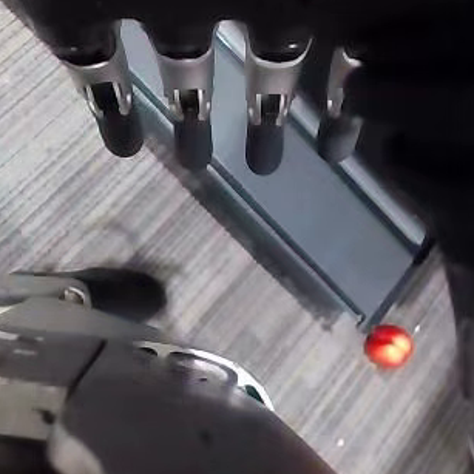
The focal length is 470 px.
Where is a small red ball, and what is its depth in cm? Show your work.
Location: (388, 345)
Edges: (365, 345), (413, 345)
Size in pixels = 413 − 365 = 48 px
Physical size ≈ 5.0 cm
Distance from the camera = focal length × physical size / size in pixels = 470 × 5.0 / 48 = 49.0 cm
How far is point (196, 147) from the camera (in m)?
0.180
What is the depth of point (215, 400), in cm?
12.0
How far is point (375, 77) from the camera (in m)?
0.066
